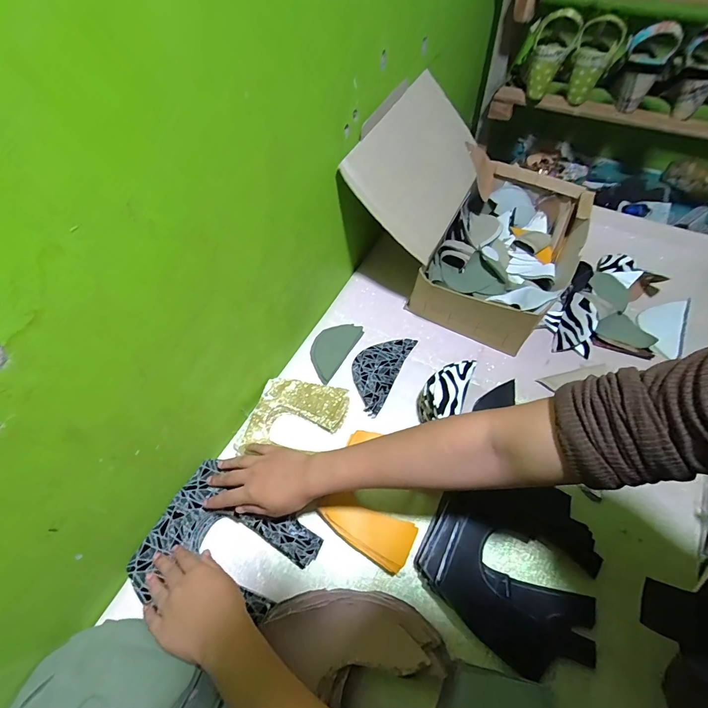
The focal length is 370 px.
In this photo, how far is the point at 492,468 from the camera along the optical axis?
329 millimetres

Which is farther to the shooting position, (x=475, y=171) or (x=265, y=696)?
(x=475, y=171)

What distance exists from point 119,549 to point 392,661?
1.071ft

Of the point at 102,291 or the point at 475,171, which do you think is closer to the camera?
the point at 102,291

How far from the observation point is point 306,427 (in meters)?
0.56

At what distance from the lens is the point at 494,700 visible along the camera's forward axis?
0.37 meters

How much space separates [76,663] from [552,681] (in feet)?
1.63

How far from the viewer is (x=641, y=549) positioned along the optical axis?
0.46 metres

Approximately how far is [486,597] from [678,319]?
54.4 centimetres

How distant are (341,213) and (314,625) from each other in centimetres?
52.1

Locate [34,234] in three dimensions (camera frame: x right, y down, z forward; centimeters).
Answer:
(-20.1, -7.5, 23.2)

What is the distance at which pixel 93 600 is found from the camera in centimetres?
41.3

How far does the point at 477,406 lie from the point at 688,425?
33.0cm

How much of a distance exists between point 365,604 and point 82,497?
30.4 centimetres

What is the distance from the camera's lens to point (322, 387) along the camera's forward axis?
22.53 inches

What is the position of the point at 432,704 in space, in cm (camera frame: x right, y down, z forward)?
(8.2, 36.9, 39.0)

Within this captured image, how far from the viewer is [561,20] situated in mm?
719

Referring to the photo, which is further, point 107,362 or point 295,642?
point 295,642

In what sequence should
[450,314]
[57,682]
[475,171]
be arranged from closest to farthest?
[57,682] < [450,314] < [475,171]

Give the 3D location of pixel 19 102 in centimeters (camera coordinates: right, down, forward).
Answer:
(-17.8, -13.4, 19.7)

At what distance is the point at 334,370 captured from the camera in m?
0.60

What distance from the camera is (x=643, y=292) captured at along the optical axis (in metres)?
0.64

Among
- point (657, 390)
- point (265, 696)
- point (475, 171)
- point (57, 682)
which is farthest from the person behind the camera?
point (475, 171)
